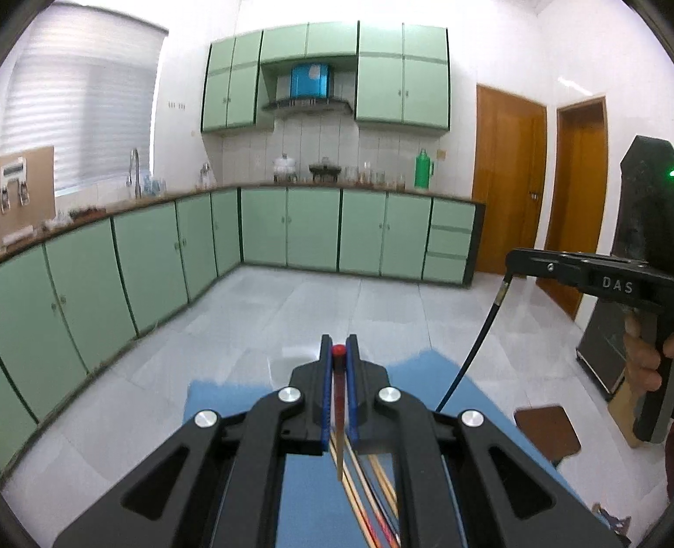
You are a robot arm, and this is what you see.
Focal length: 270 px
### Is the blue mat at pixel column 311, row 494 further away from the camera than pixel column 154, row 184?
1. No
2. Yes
1

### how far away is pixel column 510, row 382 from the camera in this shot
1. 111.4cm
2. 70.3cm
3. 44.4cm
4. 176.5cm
1

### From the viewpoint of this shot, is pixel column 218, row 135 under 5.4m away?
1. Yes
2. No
1

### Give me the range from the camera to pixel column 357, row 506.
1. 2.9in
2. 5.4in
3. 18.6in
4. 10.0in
4

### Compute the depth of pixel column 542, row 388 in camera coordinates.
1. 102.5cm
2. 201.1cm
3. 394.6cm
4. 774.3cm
1

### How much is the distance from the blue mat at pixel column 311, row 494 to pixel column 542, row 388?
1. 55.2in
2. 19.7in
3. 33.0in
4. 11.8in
1

